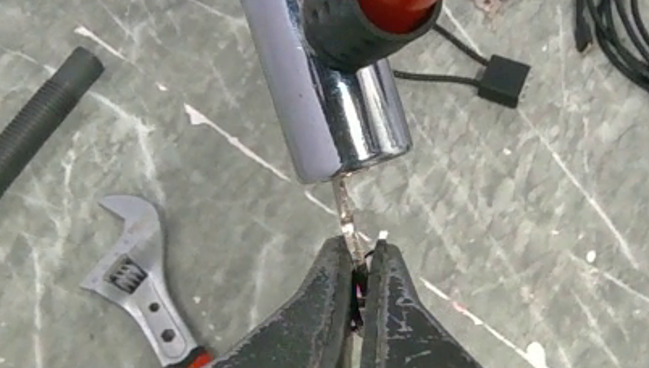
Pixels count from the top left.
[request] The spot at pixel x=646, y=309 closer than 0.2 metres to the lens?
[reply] No.
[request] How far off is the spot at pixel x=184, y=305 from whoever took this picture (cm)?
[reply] Estimated at 46.2 centimetres.
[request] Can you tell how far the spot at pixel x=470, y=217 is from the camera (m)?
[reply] 0.478 metres.
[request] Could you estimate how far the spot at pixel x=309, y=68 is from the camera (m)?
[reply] Maybe 0.133 metres.
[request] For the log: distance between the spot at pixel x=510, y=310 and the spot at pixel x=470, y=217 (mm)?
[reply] Roughly 70 millimetres in a straight line.
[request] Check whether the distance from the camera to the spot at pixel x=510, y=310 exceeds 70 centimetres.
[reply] No.
